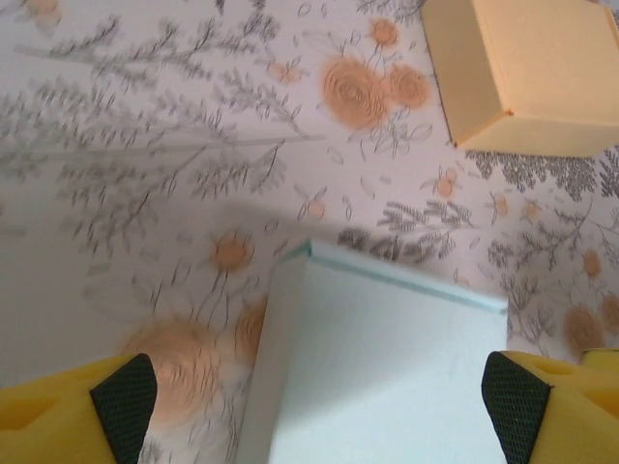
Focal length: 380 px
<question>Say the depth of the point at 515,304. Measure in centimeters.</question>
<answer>23.3 centimeters</answer>
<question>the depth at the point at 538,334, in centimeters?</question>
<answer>23.5 centimeters</answer>
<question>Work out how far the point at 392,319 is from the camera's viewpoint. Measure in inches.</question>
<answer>5.7 inches</answer>
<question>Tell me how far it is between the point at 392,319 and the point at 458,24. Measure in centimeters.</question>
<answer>19.0 centimeters</answer>
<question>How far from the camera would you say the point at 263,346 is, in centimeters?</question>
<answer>15.7 centimeters</answer>
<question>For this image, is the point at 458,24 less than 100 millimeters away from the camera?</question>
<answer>Nope</answer>
